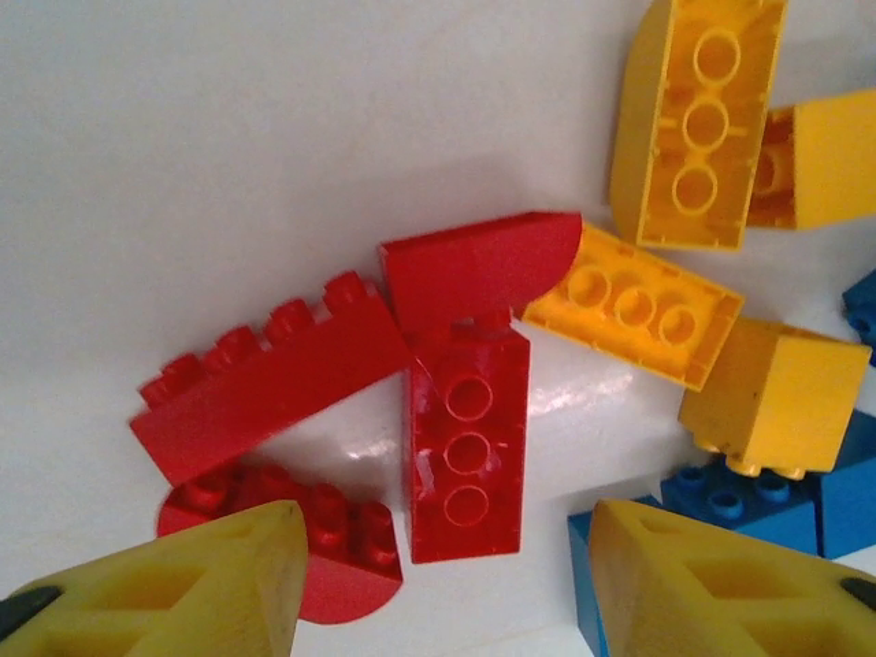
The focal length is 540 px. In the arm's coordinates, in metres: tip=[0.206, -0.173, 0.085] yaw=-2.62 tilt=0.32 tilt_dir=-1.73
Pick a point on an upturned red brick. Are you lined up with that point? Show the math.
Upturned red brick: pixel (466, 444)
Spot straight below the gripper: (407, 424)
Offset right in the picture: about 0.017 m
Offset up in the picture: about -0.007 m
Picture right, in the arm's axes = (cos(yaw), sin(yaw)) = (cos(-2.62), sin(-2.62)) = (-0.867, -0.498)
Picture up, in the arm's axes = (-sin(yaw), cos(yaw)) = (0.498, -0.867)
Move = offset right * picture right + offset up * picture up = 0.017 * (-0.867, -0.498) + (-0.007) * (0.498, -0.867) = (-0.018, -0.002) m
Target = tip + move = (0.206, -0.173) + (-0.018, -0.002) = (0.188, -0.175) m
Distance to move = sqrt((-0.018)^2 + (-0.002)^2) = 0.018 m
Lined up (within 0.02 m)? 0.018 < 0.02, so yes
